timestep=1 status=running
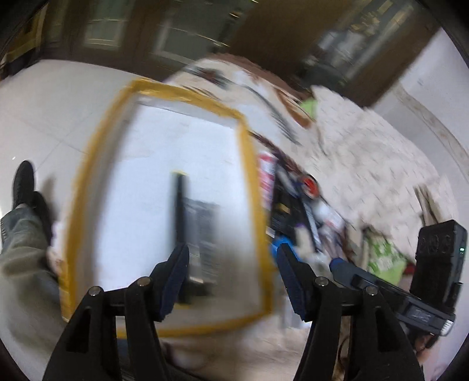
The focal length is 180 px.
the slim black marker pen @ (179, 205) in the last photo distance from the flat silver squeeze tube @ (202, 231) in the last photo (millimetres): 36
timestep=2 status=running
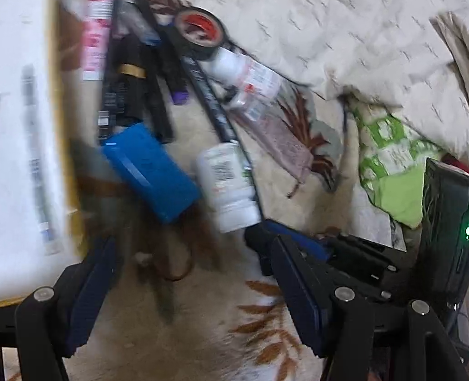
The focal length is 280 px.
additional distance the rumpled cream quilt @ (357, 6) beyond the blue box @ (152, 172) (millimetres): 113
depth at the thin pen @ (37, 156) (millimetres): 136
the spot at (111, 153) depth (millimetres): 158
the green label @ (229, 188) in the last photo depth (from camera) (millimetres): 179
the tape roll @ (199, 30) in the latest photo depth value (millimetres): 235
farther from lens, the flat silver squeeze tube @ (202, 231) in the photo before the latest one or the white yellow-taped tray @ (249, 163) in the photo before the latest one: white yellow-taped tray
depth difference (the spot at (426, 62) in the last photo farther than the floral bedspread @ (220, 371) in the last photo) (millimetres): 120
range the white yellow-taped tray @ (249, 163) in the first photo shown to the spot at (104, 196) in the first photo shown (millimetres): 178
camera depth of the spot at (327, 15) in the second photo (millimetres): 282
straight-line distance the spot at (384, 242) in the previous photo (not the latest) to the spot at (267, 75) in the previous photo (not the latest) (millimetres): 654
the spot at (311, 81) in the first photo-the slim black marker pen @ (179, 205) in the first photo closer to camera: slim black marker pen @ (179, 205) in the first photo
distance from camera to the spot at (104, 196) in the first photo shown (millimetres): 151
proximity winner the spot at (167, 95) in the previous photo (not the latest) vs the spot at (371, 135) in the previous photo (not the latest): spot at (167, 95) in the previous photo (not the latest)
